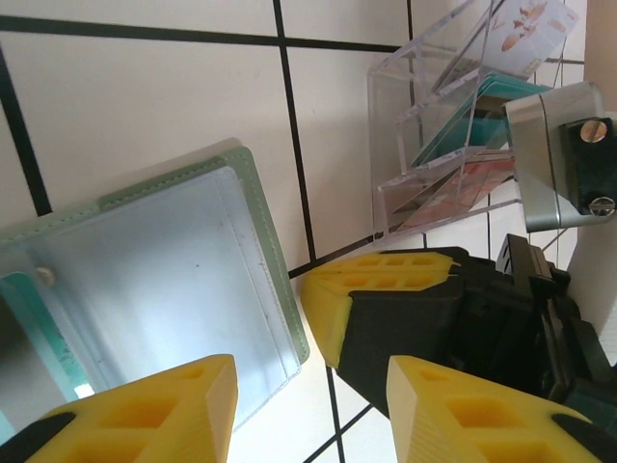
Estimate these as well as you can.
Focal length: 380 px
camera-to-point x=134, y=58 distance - 12.1 cm.
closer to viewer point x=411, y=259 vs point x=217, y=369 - Point x=217, y=369.
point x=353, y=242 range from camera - 20.2 cm.
